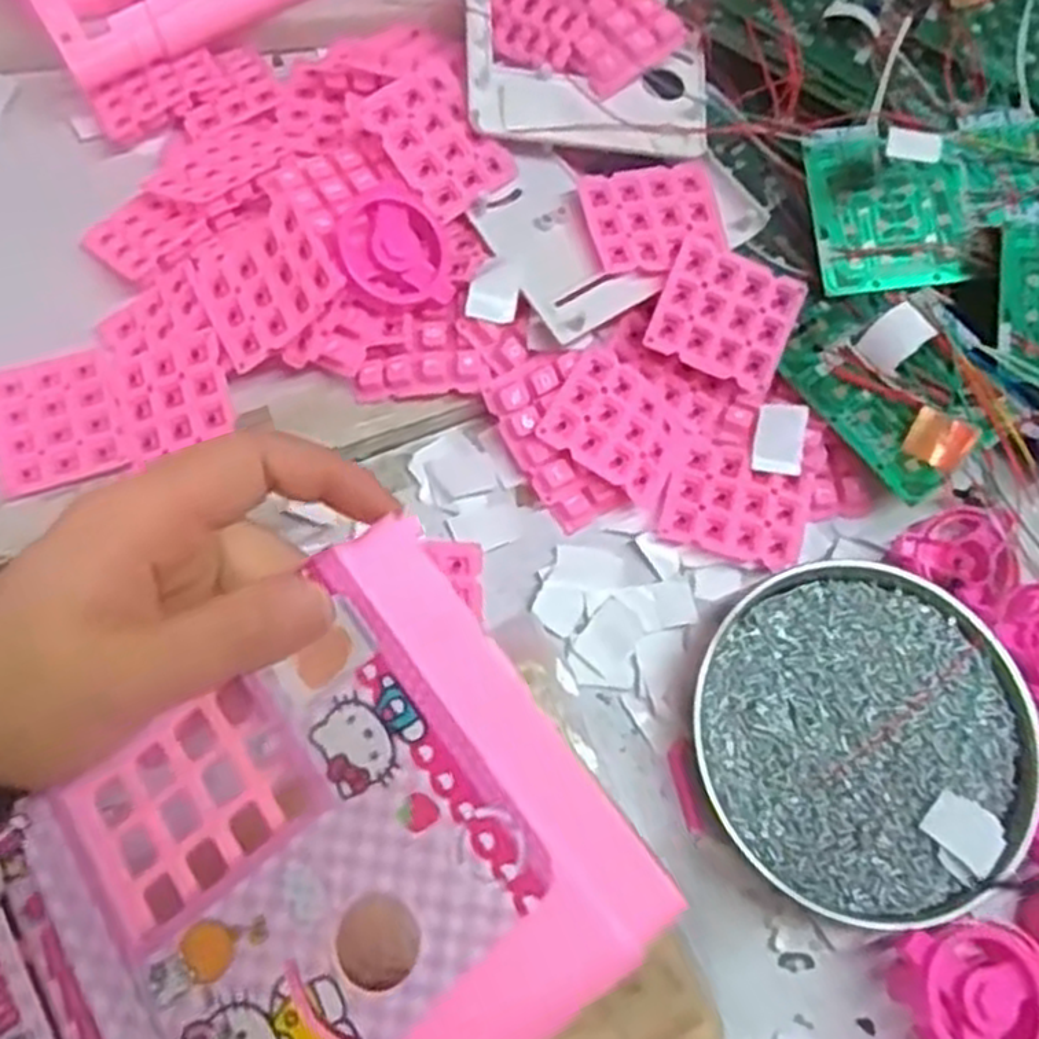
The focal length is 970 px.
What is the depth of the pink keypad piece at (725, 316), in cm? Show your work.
Edges: (663, 285), (788, 340)
Physical span ~ 5.9 cm
Span in pixels = sqrt((788 - 663)**2 + (340 - 285)**2) = 137 px
Distance from the camera = focal length * physical span / span in pixels = 970 * 5.9 / 137 = 41.8 cm
